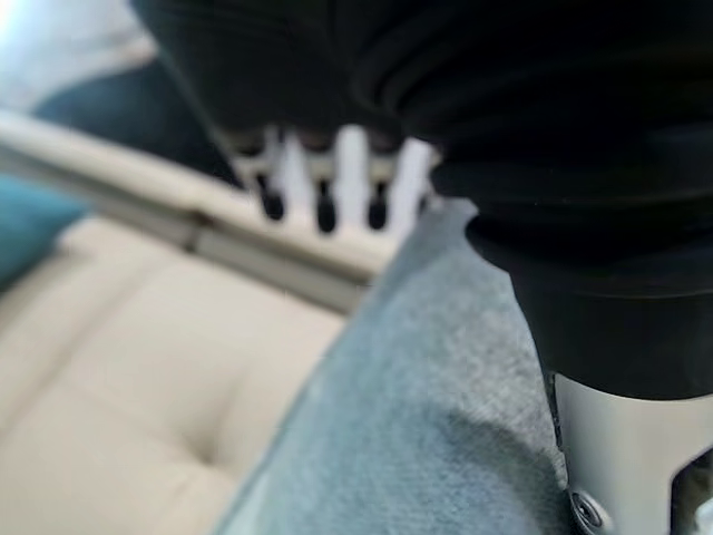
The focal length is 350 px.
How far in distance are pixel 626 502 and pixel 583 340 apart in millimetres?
55

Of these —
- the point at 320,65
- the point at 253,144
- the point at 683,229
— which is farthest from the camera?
the point at 253,144

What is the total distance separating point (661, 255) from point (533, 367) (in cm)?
5.7

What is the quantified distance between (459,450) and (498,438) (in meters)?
0.012

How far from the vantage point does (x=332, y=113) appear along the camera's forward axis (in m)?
0.100

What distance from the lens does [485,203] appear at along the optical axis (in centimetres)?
6.9

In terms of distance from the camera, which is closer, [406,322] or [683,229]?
[683,229]

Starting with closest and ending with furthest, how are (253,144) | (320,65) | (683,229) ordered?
1. (683,229)
2. (320,65)
3. (253,144)

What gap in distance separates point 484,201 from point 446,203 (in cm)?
8.3

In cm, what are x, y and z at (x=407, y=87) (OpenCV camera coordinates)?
(0.8, -3.7, 6.4)

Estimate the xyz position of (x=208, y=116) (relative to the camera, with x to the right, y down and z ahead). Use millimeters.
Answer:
(-44, -49, 100)

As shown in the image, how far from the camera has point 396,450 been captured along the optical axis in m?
0.106

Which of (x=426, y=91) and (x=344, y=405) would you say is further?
(x=344, y=405)

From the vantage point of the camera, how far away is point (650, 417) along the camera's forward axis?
76mm

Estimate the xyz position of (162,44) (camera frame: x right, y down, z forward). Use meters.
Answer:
(-0.047, -0.056, 0.081)

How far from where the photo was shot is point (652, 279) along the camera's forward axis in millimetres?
56

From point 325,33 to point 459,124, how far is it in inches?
1.27

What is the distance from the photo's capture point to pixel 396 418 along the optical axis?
0.110 meters

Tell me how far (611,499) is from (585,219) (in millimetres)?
81

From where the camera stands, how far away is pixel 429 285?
0.134m

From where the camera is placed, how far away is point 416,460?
0.337 ft

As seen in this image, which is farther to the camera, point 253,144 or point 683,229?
point 253,144

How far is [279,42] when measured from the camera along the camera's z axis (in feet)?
0.252
